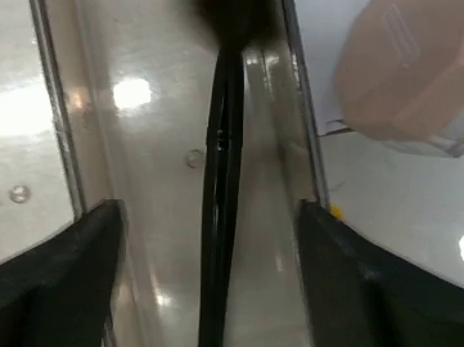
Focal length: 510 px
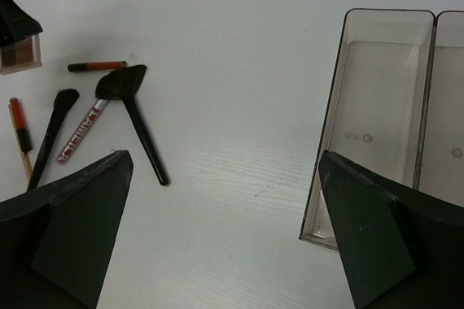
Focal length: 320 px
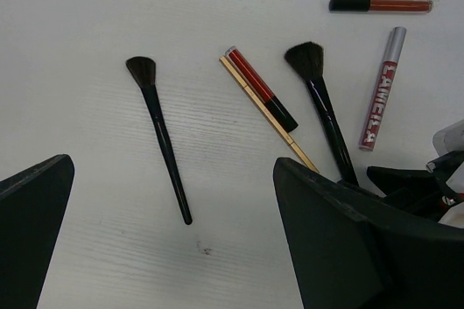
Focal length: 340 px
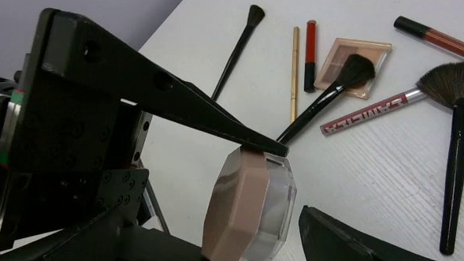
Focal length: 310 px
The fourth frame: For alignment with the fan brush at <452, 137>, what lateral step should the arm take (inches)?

right by 9.2

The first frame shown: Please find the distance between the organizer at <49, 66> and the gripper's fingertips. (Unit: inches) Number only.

2.7

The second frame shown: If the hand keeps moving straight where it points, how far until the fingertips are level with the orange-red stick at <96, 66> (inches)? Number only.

11.1

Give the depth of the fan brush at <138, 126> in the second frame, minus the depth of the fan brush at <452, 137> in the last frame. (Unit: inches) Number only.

4.7

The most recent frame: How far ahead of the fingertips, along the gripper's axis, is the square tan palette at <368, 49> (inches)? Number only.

10.4

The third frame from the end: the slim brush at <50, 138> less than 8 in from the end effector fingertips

no

